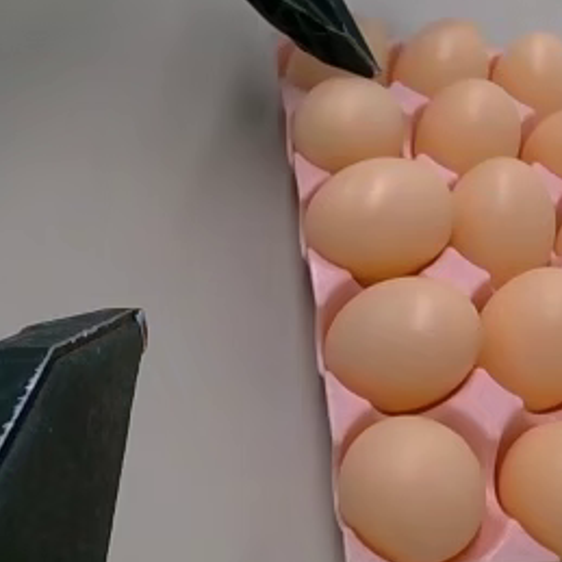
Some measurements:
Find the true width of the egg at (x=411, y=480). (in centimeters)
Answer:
Around 4.0 cm across.
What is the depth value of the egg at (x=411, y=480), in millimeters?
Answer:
223 mm or so.
